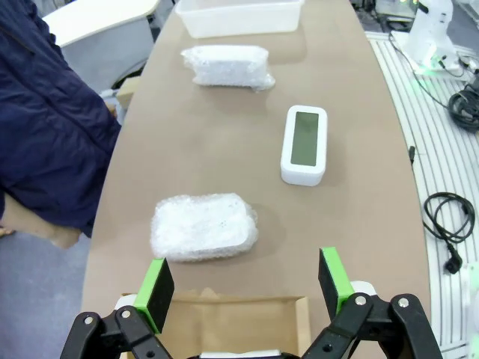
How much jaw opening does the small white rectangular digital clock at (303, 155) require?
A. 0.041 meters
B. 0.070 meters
B.
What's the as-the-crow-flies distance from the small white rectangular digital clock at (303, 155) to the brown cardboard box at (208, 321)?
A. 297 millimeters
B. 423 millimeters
A.
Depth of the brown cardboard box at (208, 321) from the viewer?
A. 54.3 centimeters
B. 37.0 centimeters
B.
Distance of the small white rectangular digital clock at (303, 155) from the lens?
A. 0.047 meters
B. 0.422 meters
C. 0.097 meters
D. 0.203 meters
B.
